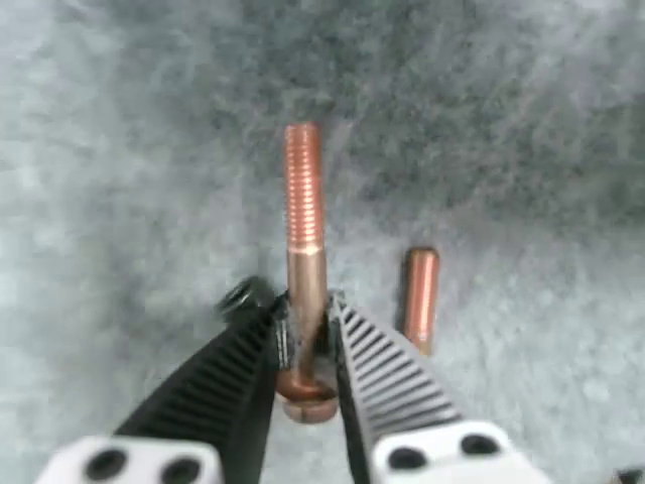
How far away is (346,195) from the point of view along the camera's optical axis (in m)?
0.155

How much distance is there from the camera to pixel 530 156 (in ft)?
0.476

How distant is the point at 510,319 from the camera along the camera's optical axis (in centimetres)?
16.9

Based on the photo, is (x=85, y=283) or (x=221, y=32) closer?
(x=221, y=32)

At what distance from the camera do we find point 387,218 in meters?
0.157

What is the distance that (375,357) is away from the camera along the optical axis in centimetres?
10.2

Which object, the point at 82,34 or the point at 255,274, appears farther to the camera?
the point at 255,274

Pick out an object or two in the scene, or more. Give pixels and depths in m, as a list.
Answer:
- copper bolt (303, 223): 0.119 m

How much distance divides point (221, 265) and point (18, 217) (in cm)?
7.6

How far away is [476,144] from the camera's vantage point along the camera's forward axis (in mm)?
145

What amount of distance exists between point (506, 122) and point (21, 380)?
0.220m

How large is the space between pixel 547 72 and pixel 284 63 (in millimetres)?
78

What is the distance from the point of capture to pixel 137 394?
0.647 feet

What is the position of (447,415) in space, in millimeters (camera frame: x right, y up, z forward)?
(23, -32, 84)

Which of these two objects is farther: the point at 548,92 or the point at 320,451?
the point at 320,451

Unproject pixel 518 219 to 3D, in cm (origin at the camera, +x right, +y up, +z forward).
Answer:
(6.6, 0.8, 15.4)

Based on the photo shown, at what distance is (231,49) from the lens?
0.138m

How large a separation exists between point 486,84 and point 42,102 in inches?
5.57
